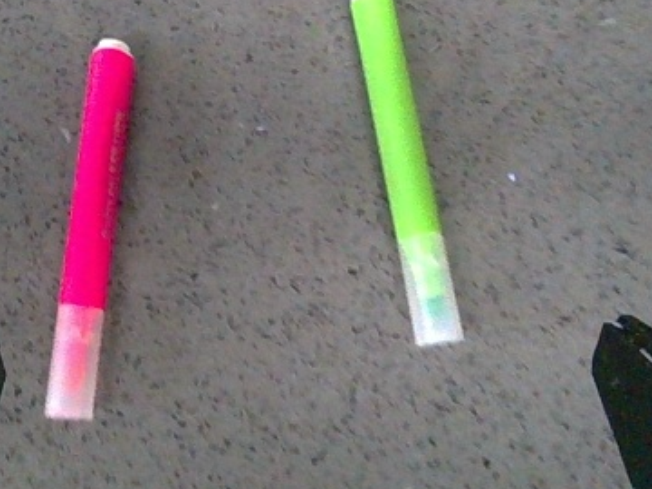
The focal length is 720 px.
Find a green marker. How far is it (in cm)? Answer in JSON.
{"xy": [431, 299], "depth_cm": 23.0}
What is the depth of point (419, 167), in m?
0.24
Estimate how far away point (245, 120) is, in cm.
26.2
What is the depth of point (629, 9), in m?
0.27
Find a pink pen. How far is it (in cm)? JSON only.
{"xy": [113, 66], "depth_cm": 25.7}
